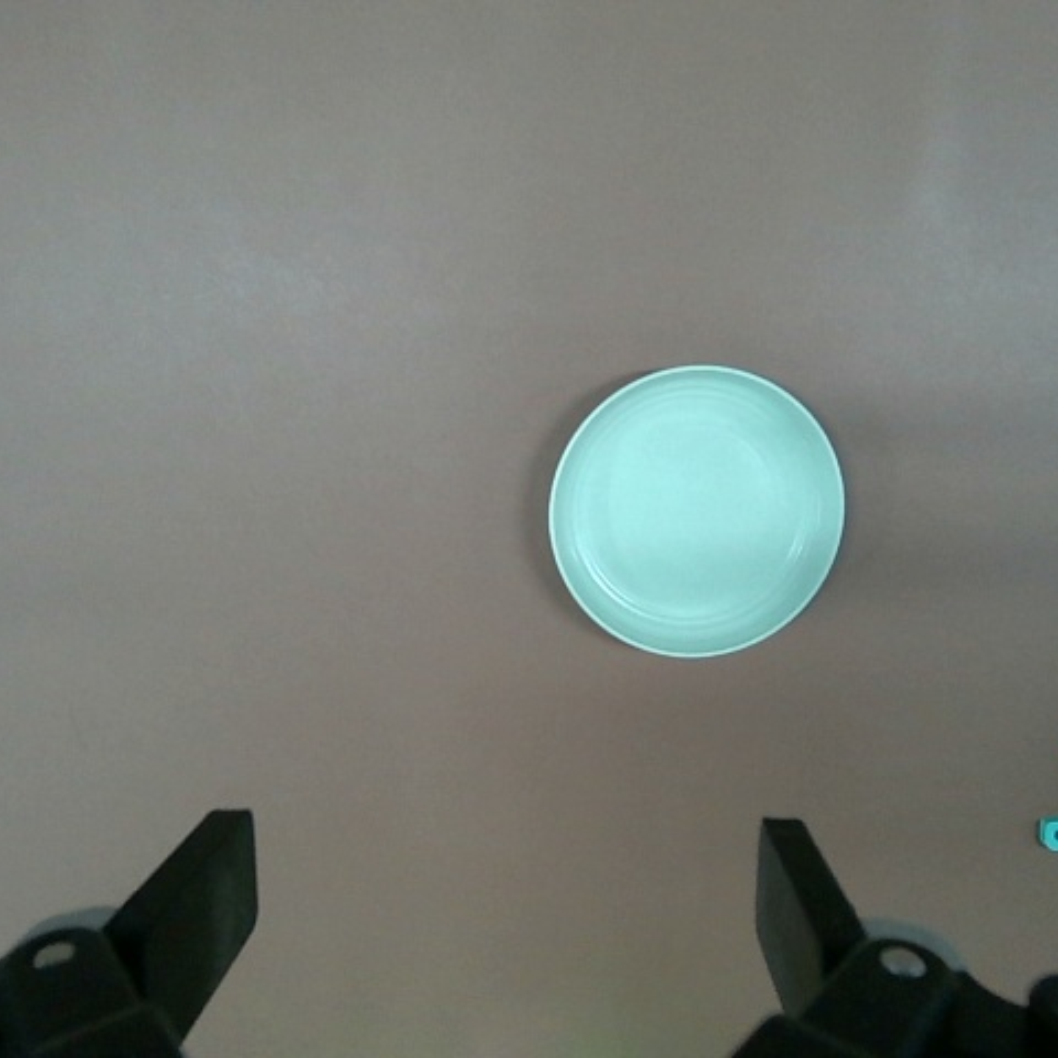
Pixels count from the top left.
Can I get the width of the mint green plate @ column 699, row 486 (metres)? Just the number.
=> 0.198
